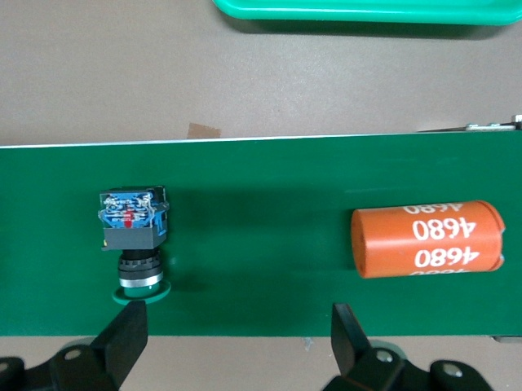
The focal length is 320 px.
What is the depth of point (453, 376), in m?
0.09
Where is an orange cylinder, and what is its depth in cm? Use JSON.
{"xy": [455, 236], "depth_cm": 18.7}
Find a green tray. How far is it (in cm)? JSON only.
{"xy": [258, 260], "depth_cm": 22.7}
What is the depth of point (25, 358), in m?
0.34
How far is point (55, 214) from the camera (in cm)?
22.8
